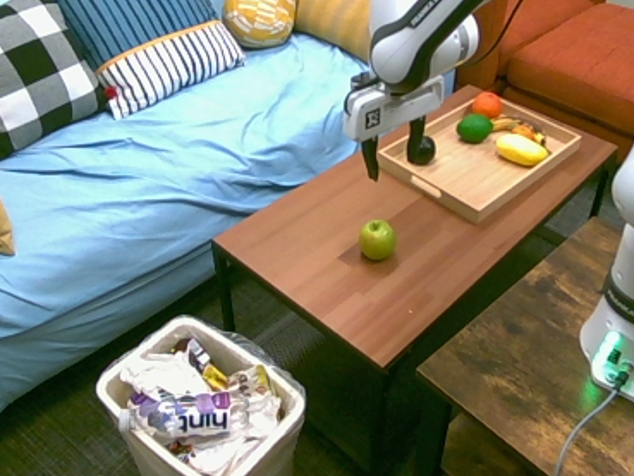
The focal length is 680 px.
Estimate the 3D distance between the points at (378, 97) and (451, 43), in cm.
17.1
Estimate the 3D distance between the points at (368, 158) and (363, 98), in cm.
13.2
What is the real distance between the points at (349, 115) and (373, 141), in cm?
7.4
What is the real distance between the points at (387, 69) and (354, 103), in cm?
14.9
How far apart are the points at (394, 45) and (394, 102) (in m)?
0.207
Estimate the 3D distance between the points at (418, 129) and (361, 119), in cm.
15.1
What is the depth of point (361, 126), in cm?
110.1
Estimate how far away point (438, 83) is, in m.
1.170
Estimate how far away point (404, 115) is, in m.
1.156
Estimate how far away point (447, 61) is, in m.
0.980
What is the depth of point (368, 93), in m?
1.100
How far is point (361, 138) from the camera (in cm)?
111.3
